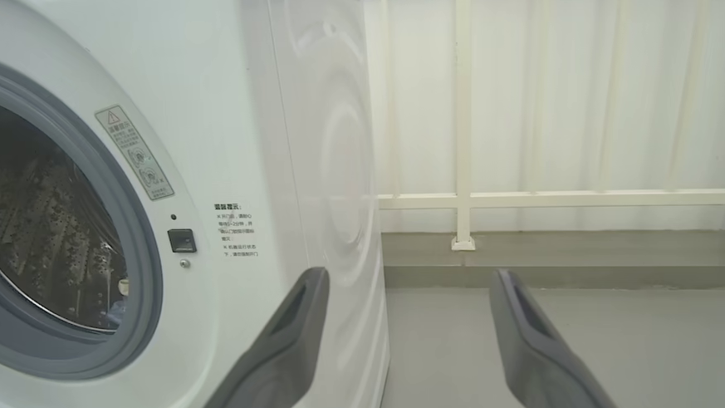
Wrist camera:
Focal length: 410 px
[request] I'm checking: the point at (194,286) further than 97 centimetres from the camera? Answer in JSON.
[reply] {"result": false}
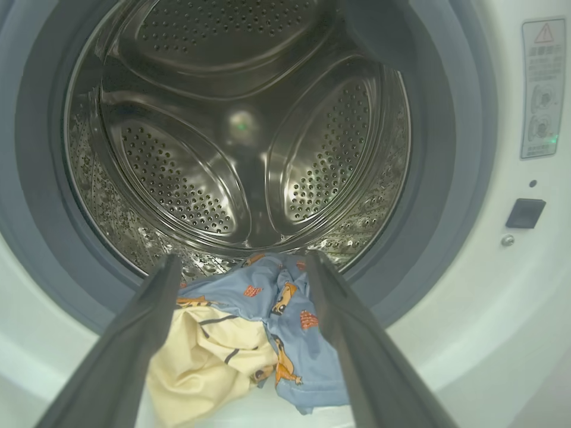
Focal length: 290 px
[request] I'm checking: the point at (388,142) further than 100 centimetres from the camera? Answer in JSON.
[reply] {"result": false}
